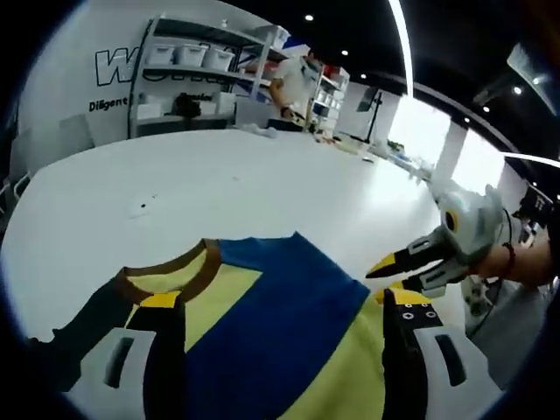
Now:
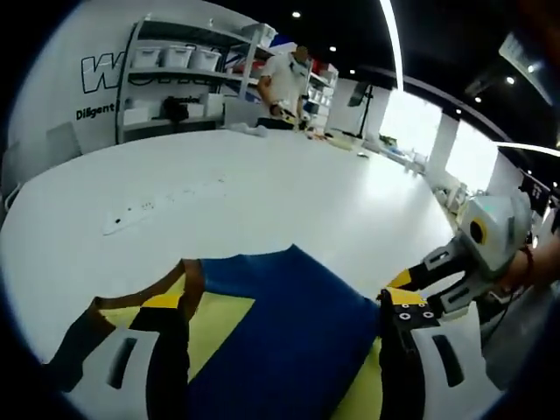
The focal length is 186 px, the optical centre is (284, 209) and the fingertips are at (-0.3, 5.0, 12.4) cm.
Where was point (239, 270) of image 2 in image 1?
[250, 250]
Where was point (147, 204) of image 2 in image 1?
[165, 194]
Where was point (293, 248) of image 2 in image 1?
[296, 235]
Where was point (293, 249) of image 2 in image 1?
[296, 236]
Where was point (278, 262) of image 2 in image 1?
[283, 247]
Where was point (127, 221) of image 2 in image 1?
[148, 208]
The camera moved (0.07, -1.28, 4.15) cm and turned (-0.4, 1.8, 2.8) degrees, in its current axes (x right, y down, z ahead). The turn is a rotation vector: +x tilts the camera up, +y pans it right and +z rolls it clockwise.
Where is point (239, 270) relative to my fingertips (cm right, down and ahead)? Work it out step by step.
Same point in image 1: (250, 250)
Lens distortion: too large to triangulate
Depth by eye ≈ 19.0 cm
Right of the camera ≈ -4.9 cm
Down from the camera ≈ 6.6 cm
Offset = (right, down, depth) − fingertips = (-4.9, 6.6, 19.0) − (-0.3, 5.0, 12.4) = (-4.6, 1.6, 6.6) cm
If I closed now, would that point be between the fingertips? no
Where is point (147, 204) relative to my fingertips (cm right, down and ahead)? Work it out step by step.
Same point in image 1: (165, 194)
Lens distortion: too large to triangulate
Depth by eye ≈ 25.0 cm
Right of the camera ≈ -22.9 cm
Down from the camera ≈ -0.9 cm
Offset = (right, down, depth) − fingertips = (-22.9, -0.9, 25.0) − (-0.3, 5.0, 12.4) = (-22.6, -5.9, 12.6) cm
If I closed now, would that point be between the fingertips? no
